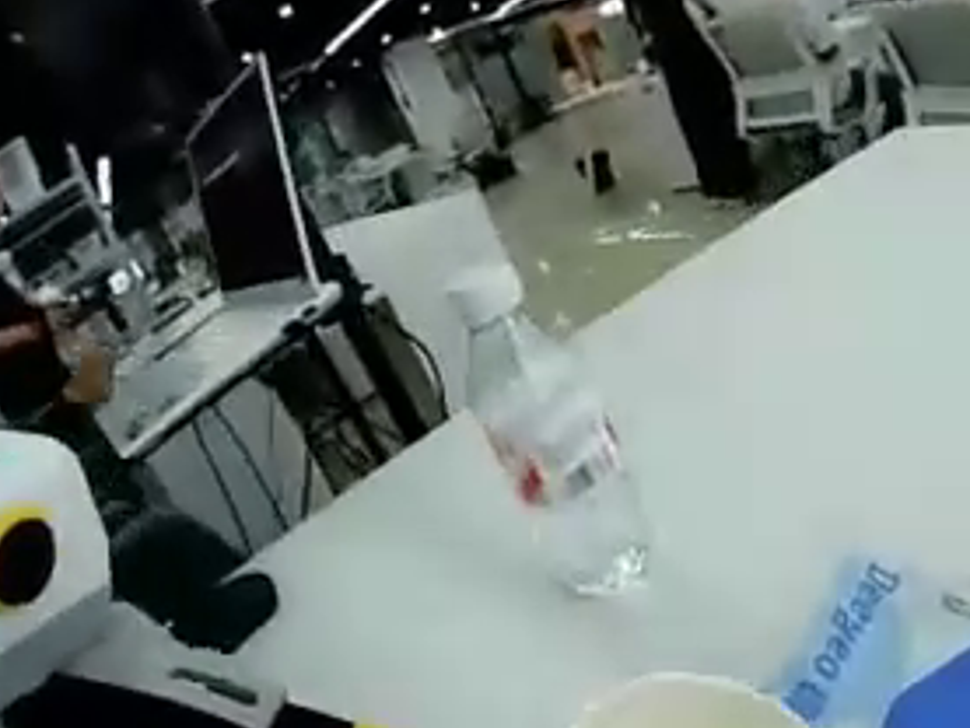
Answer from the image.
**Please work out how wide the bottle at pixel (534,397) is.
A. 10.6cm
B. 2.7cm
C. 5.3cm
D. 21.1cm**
C. 5.3cm

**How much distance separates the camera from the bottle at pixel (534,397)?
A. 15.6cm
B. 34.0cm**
B. 34.0cm

